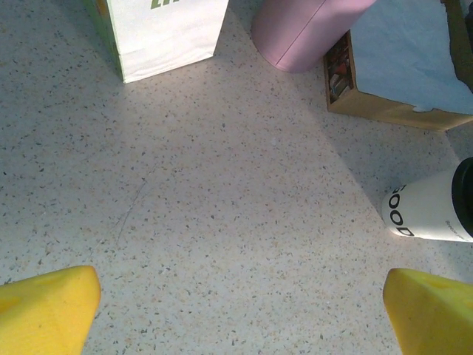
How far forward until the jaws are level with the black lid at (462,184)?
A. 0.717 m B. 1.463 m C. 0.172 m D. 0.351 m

C. 0.172 m

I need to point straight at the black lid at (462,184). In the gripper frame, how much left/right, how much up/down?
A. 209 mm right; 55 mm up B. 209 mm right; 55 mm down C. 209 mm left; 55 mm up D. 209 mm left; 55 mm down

B. 209 mm right; 55 mm down

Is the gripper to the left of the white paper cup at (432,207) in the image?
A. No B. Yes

B. Yes

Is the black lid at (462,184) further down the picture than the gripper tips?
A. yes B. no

B. no

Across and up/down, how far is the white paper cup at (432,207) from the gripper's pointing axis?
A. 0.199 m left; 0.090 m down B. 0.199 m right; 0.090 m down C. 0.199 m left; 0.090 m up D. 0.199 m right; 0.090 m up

B. 0.199 m right; 0.090 m down

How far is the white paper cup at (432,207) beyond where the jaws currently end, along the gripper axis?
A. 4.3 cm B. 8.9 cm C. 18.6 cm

C. 18.6 cm

